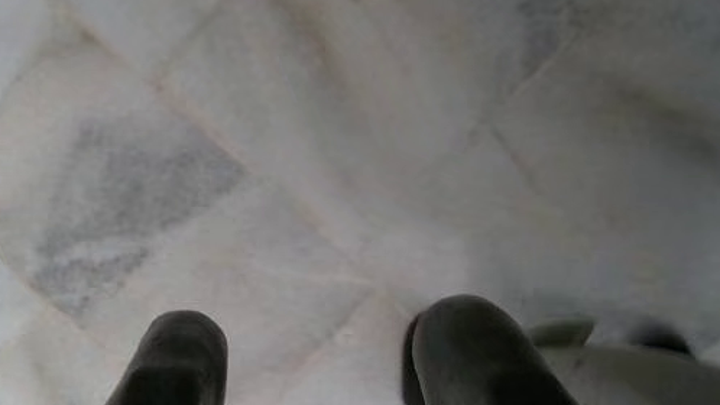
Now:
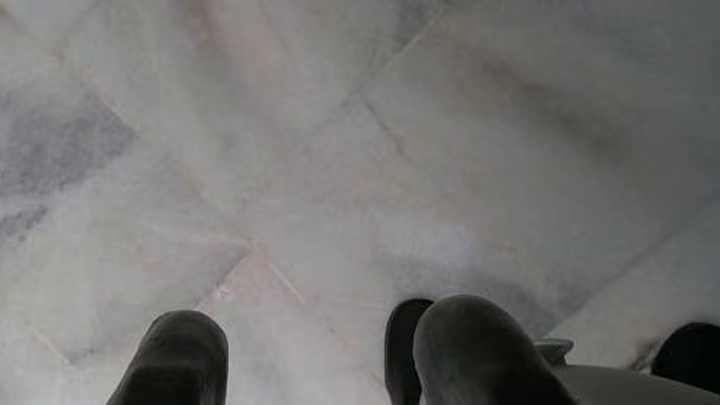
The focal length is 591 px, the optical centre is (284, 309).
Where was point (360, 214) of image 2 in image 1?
[490, 249]
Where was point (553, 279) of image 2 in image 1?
[692, 311]
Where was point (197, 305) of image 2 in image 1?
[317, 350]
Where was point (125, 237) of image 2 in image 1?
[236, 280]
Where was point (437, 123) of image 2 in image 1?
[569, 152]
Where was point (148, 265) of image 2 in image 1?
[263, 309]
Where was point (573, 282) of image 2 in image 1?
[714, 313]
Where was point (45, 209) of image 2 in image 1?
[146, 251]
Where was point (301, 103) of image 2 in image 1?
[425, 133]
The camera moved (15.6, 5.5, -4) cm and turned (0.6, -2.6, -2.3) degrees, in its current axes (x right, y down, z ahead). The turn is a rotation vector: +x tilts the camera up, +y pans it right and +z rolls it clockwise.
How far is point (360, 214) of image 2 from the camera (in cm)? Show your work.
Match in image 1: (490, 249)
Lens distortion: small
Without the rotation = (490, 249) rotated by (-0.6, 2.6, 2.3) degrees = (523, 263)
Disparity in x = 523 - 360 = 163 px
Pixels from centre = 523 - 284 = 239 px
Depth = (focal length × move right - pixels from centre × move ahead) / disparity = (591 × 15.6 - 239 × (-4)) / 163 = (9219.6 - (-956)) / 163 = 10175.6 / 163 = 62.4 cm
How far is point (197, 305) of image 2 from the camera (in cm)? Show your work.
Match in image 1: (317, 350)
Lens distortion: small
Without the rotation = (317, 350) rotated by (-0.6, 2.6, 2.3) degrees = (342, 358)
Disparity in x = 342 - 197 = 145 px
Pixels from centre = 342 - 284 = 58 px
Depth = (focal length × move right - pixels from centre × move ahead) / disparity = (591 × 15.6 - 58 × (-4)) / 145 = (9219.6 - (-232)) / 145 = 9451.6 / 145 = 65.2 cm
